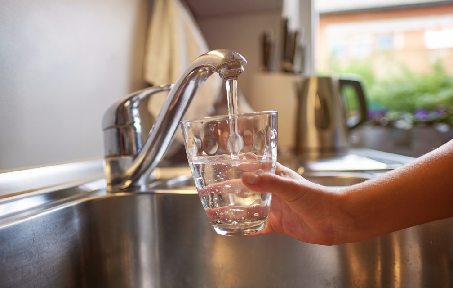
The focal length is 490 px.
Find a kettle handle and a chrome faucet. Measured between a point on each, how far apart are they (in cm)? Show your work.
Kettle handle: at (359, 97), depth ~ 124.8 cm
Chrome faucet: at (154, 147), depth ~ 56.9 cm
Offset across the image ~ 43.7 cm
Depth offset = 124.8 - 56.9 = 67.9 cm
Distance = sqrt(offset across the image**2 + depth offset**2) = sqrt(43.7**2 + 67.9**2) = 80.7 cm
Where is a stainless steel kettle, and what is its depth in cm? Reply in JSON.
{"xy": [326, 114], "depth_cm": 123.9}
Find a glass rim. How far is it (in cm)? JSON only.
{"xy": [228, 116], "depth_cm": 41.8}
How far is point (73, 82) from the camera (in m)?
0.658
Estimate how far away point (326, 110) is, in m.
1.239
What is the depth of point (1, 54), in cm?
53.1
